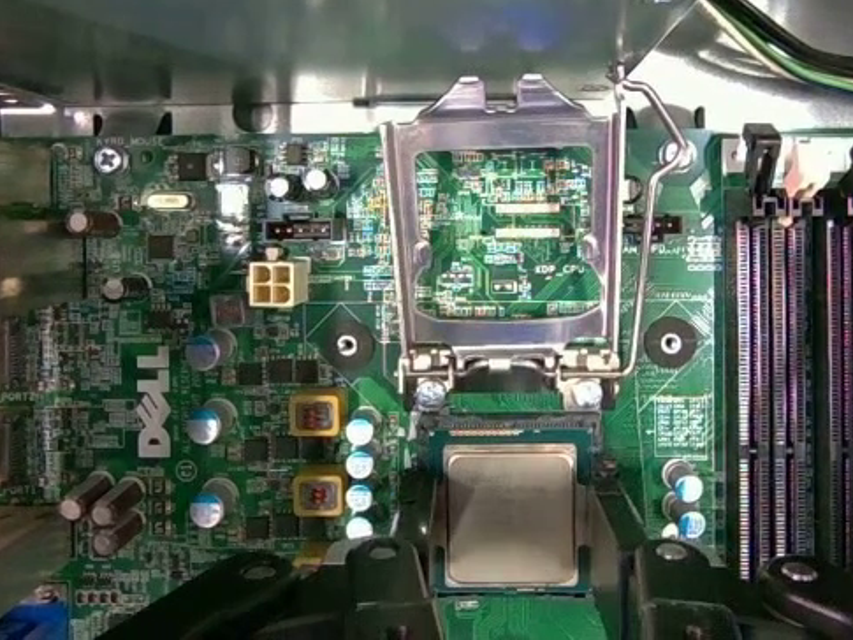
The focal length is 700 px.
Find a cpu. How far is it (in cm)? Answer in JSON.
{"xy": [510, 514], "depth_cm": 15.6}
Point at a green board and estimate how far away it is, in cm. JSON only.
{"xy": [178, 326], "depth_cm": 16.4}
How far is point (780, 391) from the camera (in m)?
0.157
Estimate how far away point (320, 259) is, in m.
0.164
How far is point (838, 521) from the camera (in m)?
0.155
